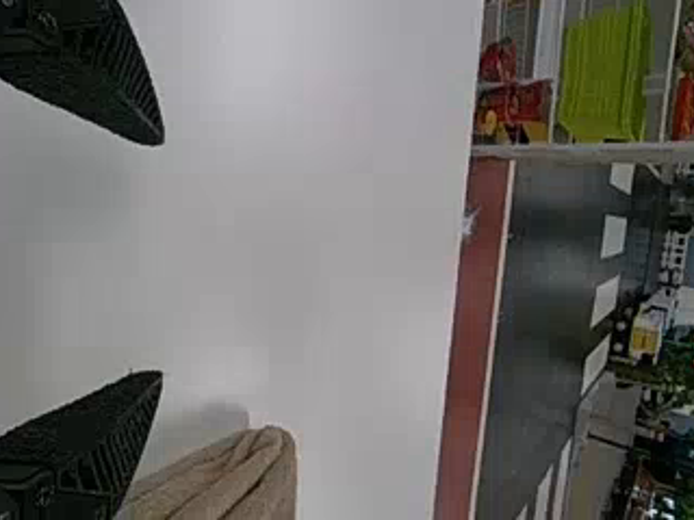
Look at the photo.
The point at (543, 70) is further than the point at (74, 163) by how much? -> Roughly 1.26 m.
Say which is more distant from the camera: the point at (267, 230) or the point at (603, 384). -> The point at (603, 384), it's more distant.
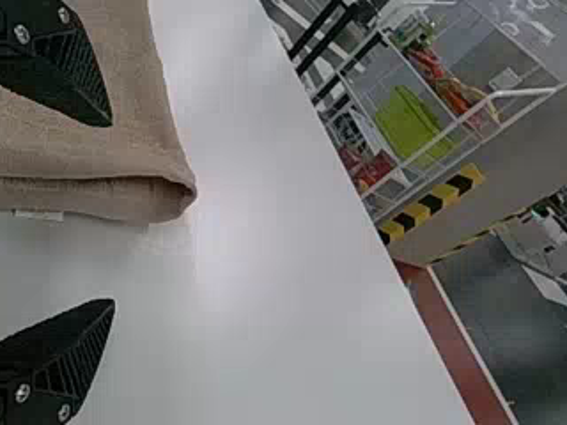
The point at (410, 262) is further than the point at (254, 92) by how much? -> Roughly 2.29 m.
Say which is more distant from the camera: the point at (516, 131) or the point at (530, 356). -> The point at (530, 356), it's more distant.
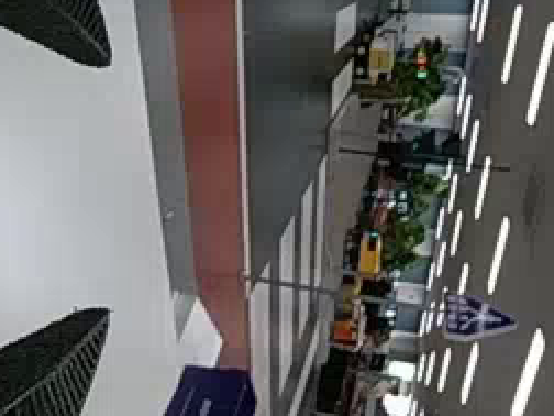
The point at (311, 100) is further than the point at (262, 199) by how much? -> Roughly 1.38 m.
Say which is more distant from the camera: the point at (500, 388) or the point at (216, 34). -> The point at (500, 388), it's more distant.
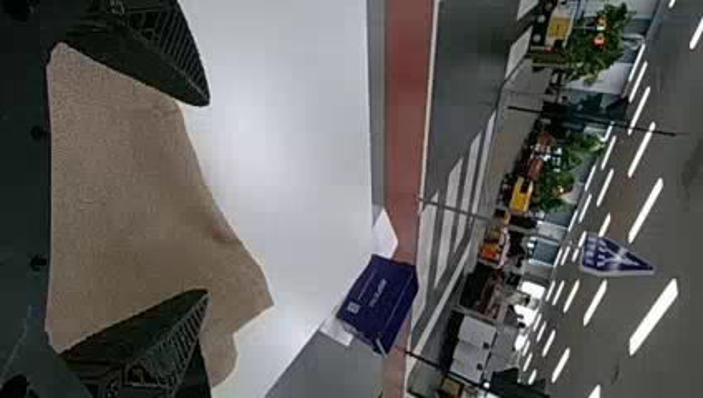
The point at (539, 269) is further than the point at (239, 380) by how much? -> Roughly 10.18 m.
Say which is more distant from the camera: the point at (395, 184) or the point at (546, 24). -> The point at (546, 24), it's more distant.
